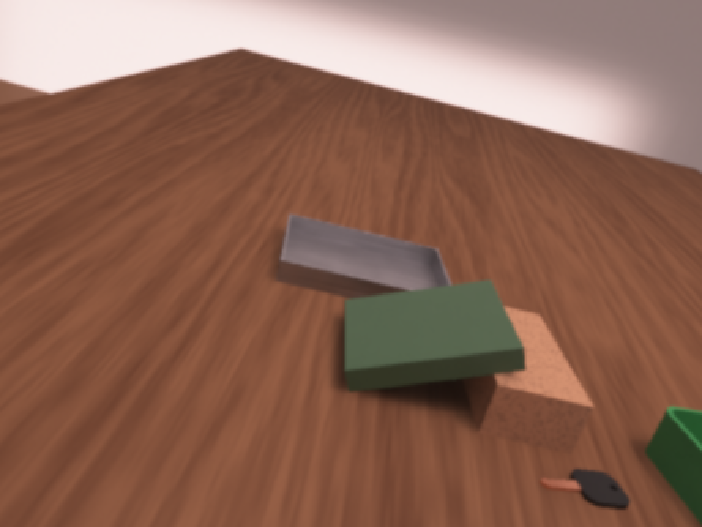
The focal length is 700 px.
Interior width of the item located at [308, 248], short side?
0.104 metres.
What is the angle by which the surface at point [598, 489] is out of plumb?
90°.
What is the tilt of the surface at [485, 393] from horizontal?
89°.
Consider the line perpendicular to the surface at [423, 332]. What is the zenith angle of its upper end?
23°.
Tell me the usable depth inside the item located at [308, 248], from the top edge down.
0.015 metres.
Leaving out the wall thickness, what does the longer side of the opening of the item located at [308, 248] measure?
0.127 metres.
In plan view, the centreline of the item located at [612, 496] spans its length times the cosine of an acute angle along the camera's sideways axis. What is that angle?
11°.
